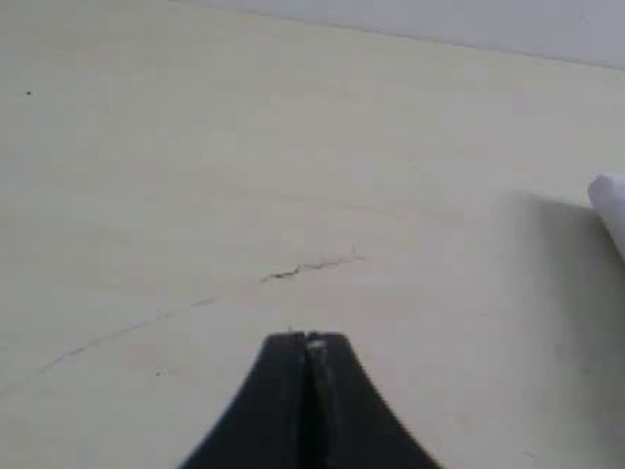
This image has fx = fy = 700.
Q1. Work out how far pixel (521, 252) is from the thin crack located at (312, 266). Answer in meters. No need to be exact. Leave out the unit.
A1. 0.13

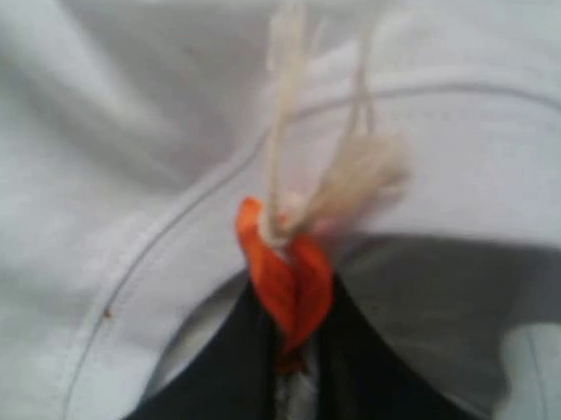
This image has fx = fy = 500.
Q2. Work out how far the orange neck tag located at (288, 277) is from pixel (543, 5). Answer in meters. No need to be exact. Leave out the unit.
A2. 0.07

